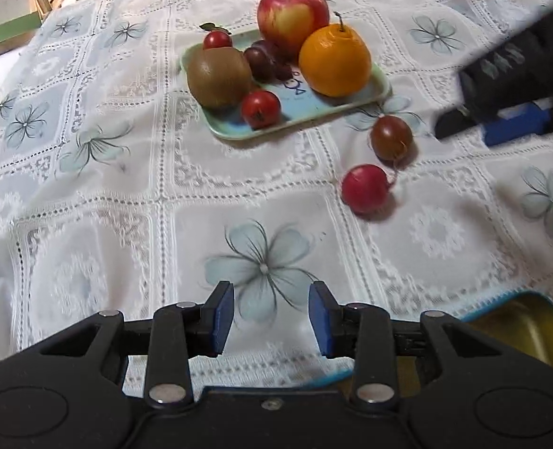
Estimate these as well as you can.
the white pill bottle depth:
no white pill bottle in view
nearer the camera, pixel (387, 330) or the apple at (293, 18):
pixel (387, 330)
deeper of pixel (306, 366) and the brownish plum at (391, 137):
the brownish plum at (391, 137)
